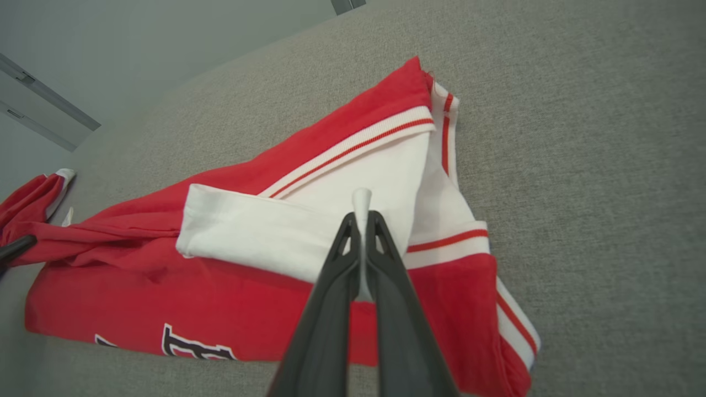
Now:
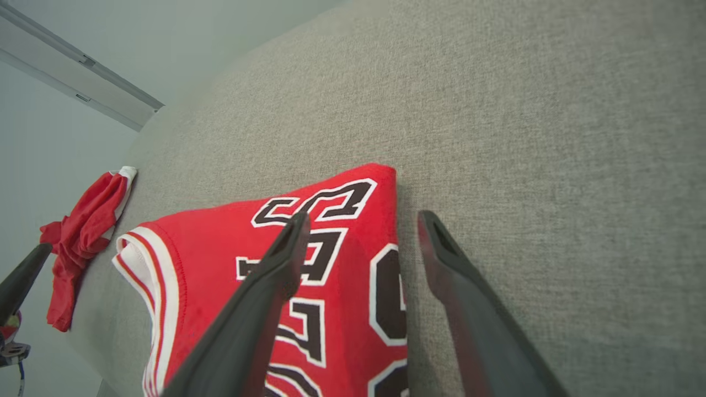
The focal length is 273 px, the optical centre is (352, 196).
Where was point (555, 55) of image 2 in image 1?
[424, 58]
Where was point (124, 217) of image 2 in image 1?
[57, 214]
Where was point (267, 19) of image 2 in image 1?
[222, 52]
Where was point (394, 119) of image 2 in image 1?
[320, 102]
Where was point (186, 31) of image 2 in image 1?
[140, 57]
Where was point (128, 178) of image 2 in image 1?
[65, 179]
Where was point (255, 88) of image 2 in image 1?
[208, 93]
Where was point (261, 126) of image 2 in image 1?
[211, 119]
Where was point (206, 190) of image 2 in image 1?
[152, 174]
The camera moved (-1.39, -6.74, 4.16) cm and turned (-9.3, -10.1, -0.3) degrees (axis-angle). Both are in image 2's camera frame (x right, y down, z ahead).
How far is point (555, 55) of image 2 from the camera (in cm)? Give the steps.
In image 1: (424, 58)
Lens distortion: small
With the camera's turn undone = (424, 58) rotated by (9.3, 10.1, 0.3) degrees = (491, -16)
Shift in y = -16 − 55 = -71 px
Pixels from centre = -16 − 196 = -212 px
Depth = (focal length × move down − pixels from centre × move ahead) / shift = (273 × (-6.74) − (-212) × 4.16) / (-71) = (-1840.02 − (-881.92)) / (-71) = -958.1 / (-71) = 13.5 cm
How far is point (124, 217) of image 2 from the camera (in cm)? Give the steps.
In image 1: (57, 214)
Lens distortion: too large to triangulate
Estimated depth ≈ 37.4 cm
